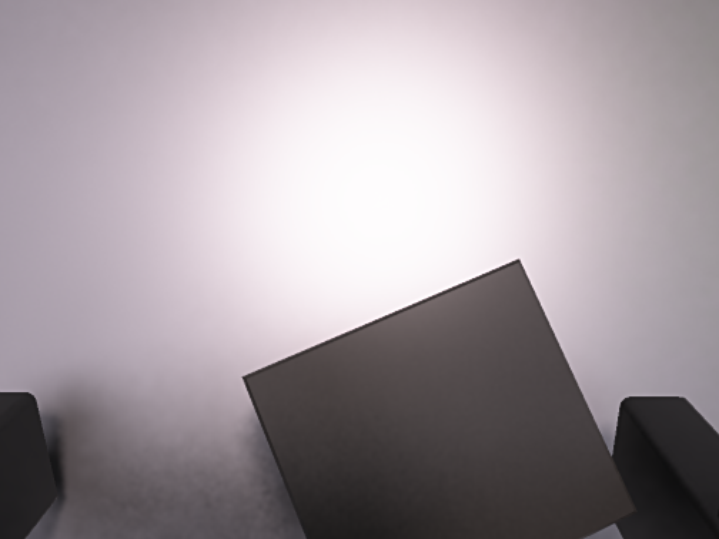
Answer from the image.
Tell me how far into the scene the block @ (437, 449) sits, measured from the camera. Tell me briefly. 2.9 inches from the camera.
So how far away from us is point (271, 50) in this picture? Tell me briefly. Roughly 4.7 inches.
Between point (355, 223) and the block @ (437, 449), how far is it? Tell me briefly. Best guess: 2.1 inches.
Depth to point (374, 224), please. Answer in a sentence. Its depth is about 4.5 inches.
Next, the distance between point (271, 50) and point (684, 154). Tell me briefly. Around 3.5 inches, point to point.
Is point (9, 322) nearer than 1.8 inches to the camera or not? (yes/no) No.
